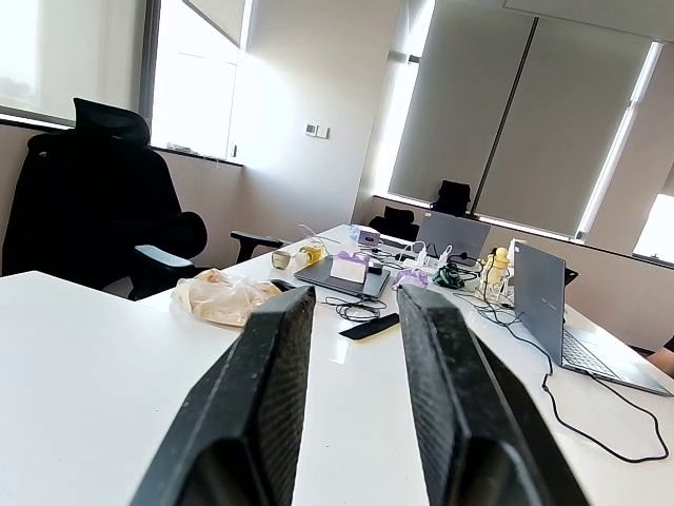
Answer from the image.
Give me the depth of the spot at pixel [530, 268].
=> 86.2 cm
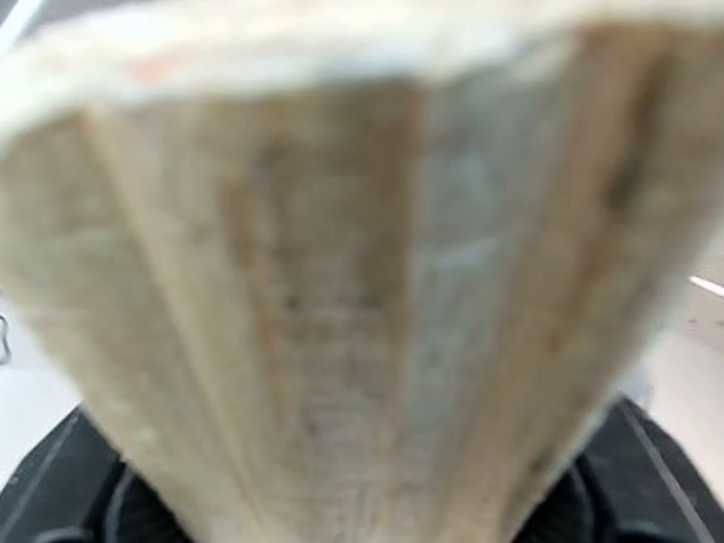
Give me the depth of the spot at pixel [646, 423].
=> 6.3 cm
